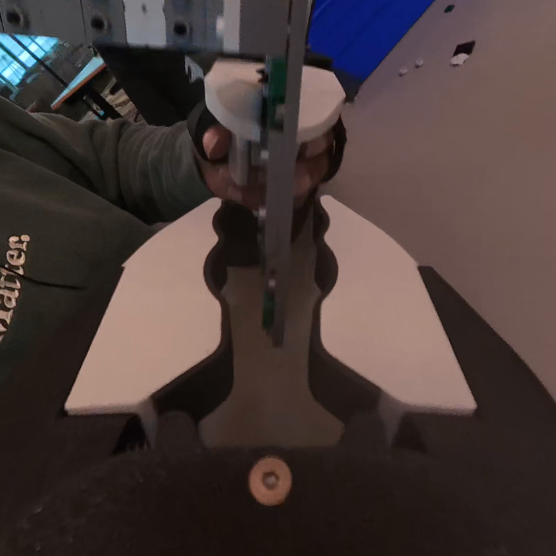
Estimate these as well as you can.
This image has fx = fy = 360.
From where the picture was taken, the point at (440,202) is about 25.9 cm away.
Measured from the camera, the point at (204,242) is 10.1 cm away.
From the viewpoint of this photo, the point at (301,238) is 32.1 cm away.
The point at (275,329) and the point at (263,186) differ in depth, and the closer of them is the point at (275,329).
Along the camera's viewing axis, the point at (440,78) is 32.5 cm out.
